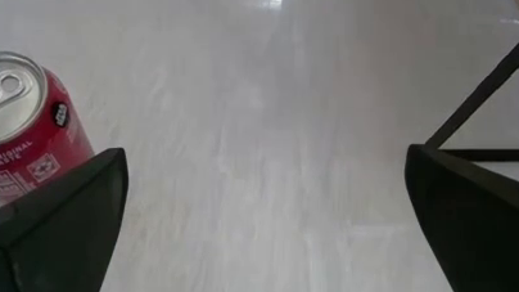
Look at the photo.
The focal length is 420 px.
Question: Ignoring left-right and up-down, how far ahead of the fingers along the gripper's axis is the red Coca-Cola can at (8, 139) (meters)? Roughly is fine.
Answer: Looks like 0.07 m.

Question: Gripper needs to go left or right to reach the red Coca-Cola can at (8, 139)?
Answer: Left, I think.

